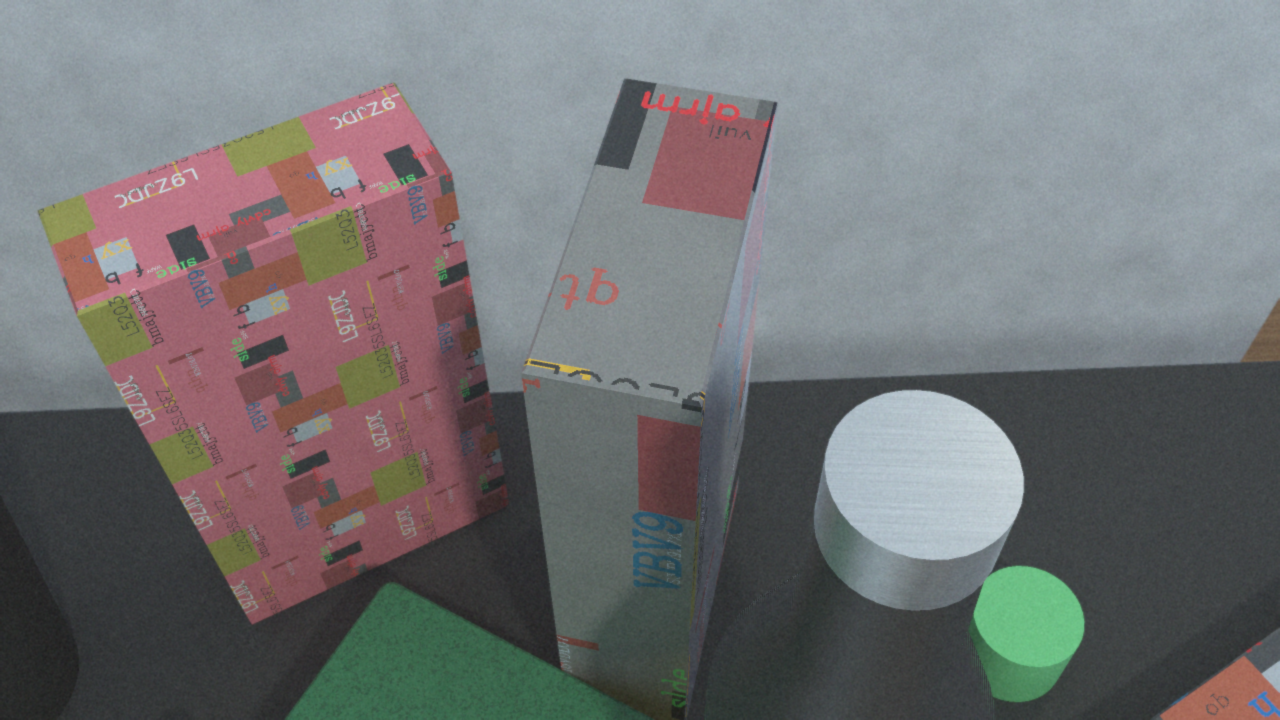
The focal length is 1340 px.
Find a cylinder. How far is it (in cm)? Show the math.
Pixel: (1025, 631)
Edges: (1003, 699), (1045, 572)
Apparent span = sqrt((1045 - 1003)**2 + (699 - 572)**2) = 134 px
Real span ~ 4.2 cm
Distance = focal length * real span / apparent span = 1340 * 4.2 / 134 = 42.0 cm
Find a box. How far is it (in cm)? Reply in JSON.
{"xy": [649, 386], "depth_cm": 27.1}
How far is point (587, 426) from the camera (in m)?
0.285
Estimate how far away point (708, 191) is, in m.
0.303
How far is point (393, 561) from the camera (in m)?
0.453
